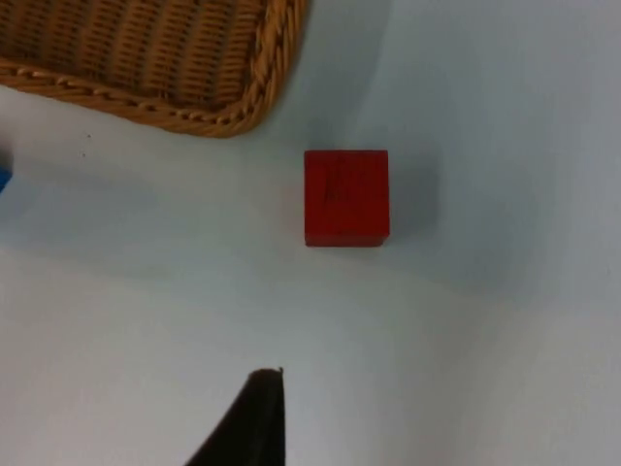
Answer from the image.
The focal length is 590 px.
depth of the surface at 405,432
Approx. 361 millimetres
dist the surface at 296,79 to the surface at 159,407?
Approx. 230 millimetres
If I'm looking through this camera, how far away is the surface at 207,150?
Approx. 391 millimetres
